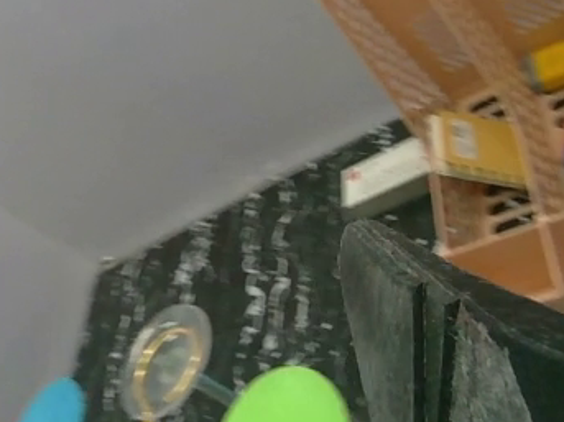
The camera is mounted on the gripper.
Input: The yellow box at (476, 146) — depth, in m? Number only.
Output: 0.629
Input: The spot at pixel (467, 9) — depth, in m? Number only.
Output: 0.617
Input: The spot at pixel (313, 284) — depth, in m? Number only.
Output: 0.768
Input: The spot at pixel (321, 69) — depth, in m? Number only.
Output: 0.814
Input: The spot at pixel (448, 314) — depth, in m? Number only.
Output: 0.098
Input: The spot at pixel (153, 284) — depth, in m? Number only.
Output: 0.994
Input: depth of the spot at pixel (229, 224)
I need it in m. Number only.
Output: 0.944
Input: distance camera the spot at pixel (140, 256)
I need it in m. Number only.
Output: 1.068
